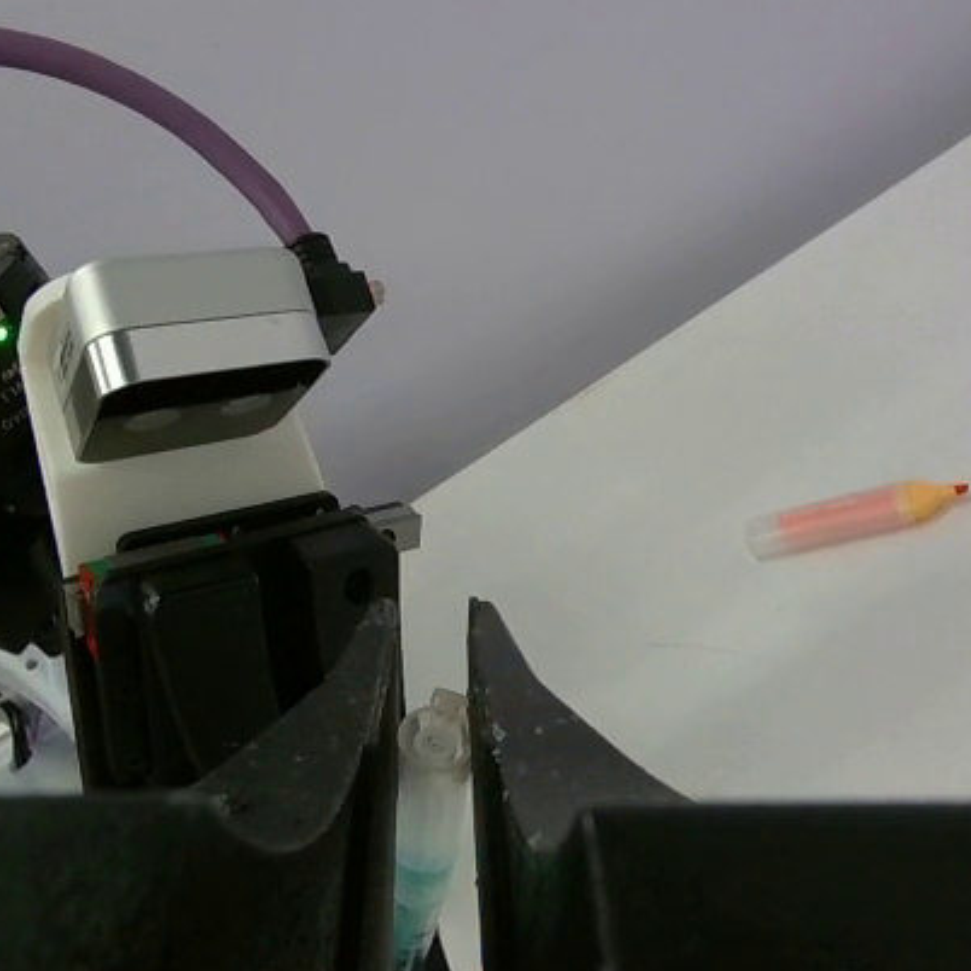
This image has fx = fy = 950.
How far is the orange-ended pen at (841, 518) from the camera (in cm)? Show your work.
Physical span ~ 10.4 cm
Endpoints: (747, 541), (968, 489)
Span in the image = sqrt((968 - 747)**2 + (541 - 489)**2) = 227 px
Depth = focal length * physical span / span in the image = 950 * 10.4 / 227 = 43.5 cm
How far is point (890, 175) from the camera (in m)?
0.734
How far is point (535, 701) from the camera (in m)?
0.103
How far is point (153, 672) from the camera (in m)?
0.184
